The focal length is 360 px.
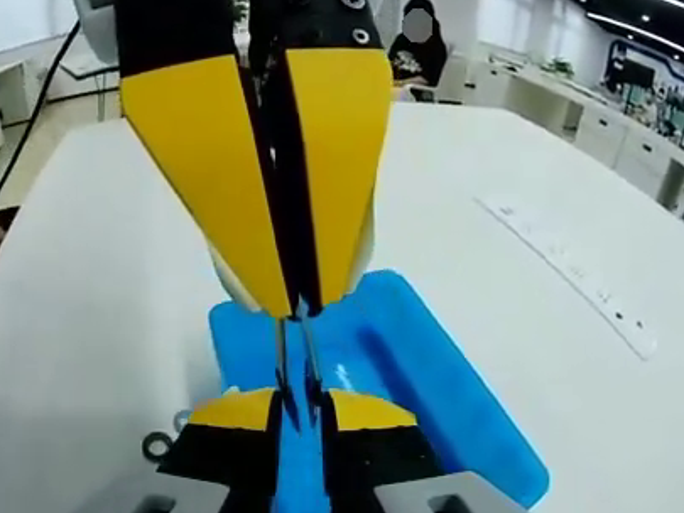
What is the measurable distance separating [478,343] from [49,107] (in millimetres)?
4777

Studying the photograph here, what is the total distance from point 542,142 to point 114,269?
89.9cm

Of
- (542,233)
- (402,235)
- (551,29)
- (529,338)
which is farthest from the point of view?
(551,29)

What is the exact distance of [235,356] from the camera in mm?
195

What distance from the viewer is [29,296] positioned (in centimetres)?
21.5

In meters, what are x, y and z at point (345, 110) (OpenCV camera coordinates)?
(0.001, -0.025, 0.058)

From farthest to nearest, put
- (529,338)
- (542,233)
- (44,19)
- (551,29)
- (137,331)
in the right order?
(551,29) → (44,19) → (542,233) → (529,338) → (137,331)

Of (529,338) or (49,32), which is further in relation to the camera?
(49,32)

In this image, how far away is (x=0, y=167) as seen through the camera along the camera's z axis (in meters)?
1.75

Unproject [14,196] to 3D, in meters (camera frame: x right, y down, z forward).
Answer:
(-2.028, -0.335, 1.505)

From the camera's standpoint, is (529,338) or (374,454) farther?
(529,338)

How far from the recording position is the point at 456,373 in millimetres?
178

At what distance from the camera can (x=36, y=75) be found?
8.173 ft

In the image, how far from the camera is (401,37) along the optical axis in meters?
1.99

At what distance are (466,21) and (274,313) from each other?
4.68m

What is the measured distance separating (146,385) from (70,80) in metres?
4.54

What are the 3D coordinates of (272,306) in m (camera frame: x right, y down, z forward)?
(-0.012, 0.009, 0.060)

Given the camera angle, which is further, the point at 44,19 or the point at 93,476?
the point at 44,19

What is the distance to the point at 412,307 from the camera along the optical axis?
21.0cm

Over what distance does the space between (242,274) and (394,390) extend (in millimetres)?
184

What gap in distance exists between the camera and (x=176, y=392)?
19.1 centimetres

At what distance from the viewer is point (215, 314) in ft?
0.59
